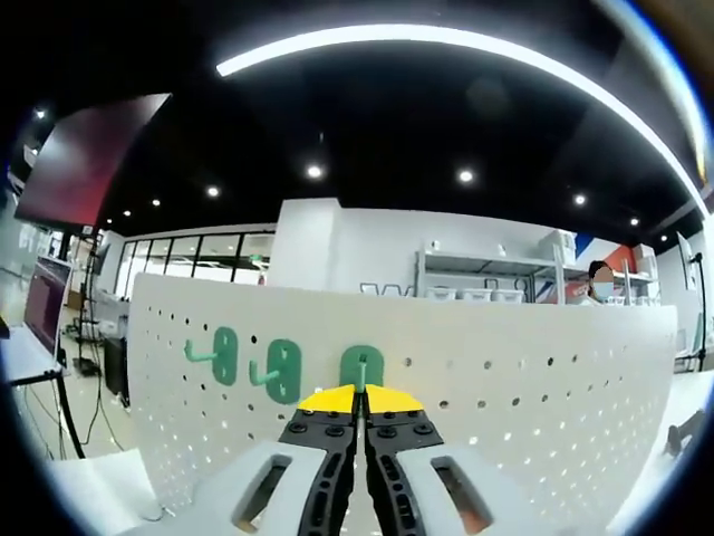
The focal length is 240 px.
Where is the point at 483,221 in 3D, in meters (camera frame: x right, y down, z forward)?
(1.541, -0.688, 2.621)

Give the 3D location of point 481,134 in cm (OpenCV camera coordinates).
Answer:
(120.4, -141.6, 181.6)

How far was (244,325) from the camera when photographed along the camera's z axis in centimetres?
15.1

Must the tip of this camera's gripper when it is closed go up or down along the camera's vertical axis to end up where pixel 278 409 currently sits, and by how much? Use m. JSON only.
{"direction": "down", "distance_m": 0.034}

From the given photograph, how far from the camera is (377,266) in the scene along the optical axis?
265.4cm

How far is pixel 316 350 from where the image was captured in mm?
140

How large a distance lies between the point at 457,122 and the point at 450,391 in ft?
7.921

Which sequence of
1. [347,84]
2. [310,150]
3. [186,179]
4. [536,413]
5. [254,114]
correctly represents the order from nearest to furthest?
[536,413], [347,84], [254,114], [310,150], [186,179]

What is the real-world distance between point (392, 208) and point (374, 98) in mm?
1382

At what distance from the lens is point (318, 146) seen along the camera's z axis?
239.9cm

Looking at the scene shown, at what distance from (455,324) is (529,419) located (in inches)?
3.59

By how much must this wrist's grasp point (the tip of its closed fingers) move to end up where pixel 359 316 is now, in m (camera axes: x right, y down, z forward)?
(-0.012, -0.031, 0.012)

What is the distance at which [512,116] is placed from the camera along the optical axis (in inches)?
58.14

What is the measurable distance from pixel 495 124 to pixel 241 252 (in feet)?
12.837

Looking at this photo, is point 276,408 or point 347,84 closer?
point 276,408

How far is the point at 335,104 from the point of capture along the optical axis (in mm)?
1820

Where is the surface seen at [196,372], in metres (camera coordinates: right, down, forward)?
(-0.136, 0.080, 0.150)

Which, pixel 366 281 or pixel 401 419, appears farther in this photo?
pixel 366 281

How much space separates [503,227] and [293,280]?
2633 mm

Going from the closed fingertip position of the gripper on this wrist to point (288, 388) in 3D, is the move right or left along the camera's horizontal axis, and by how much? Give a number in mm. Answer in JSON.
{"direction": "left", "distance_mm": 58}

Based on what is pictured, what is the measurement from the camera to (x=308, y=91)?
1.665 metres

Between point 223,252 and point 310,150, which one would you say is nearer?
point 310,150

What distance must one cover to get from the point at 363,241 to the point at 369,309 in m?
2.644

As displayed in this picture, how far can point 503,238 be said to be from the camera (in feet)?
8.307

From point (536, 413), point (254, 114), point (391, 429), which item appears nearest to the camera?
point (391, 429)

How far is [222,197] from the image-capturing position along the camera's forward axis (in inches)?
132.37

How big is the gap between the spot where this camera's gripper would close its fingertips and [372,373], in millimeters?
5
